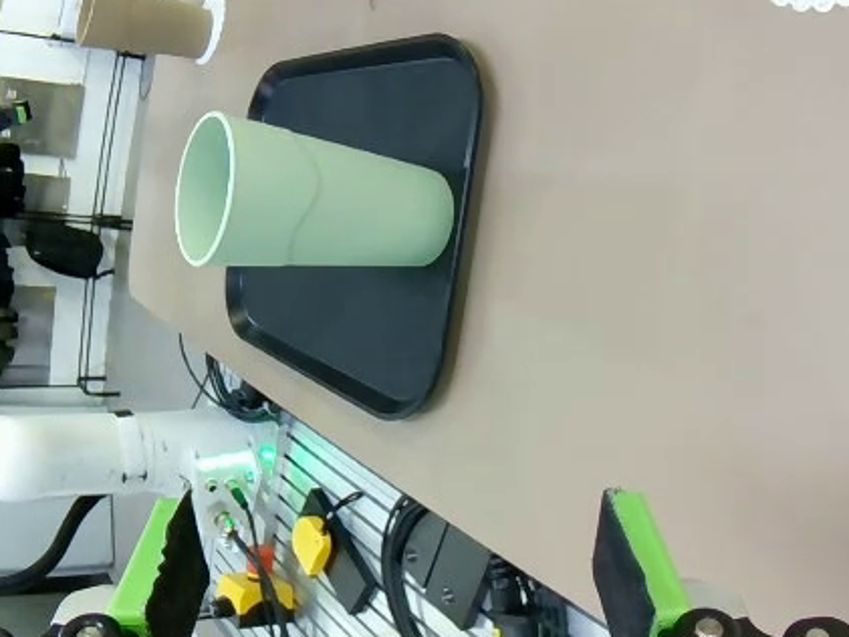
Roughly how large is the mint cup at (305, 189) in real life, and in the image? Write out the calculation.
Physical size ≈ 17.0 cm
Edge pixels: (176, 189), (448, 189)
Size in pixels = 448 − 176 = 272 px
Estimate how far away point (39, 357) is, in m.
4.087
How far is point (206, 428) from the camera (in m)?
0.956
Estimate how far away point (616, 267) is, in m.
0.362
